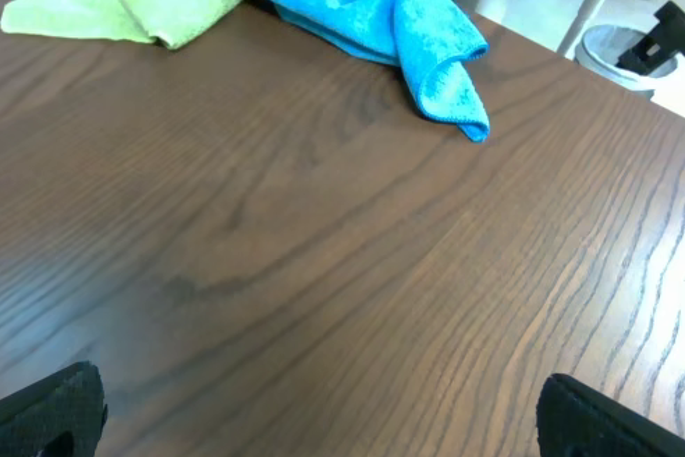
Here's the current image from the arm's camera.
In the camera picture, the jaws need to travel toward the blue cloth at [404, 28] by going up.
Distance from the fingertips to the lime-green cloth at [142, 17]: 365 millimetres.
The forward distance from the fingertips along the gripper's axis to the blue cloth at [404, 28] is 311 millimetres.
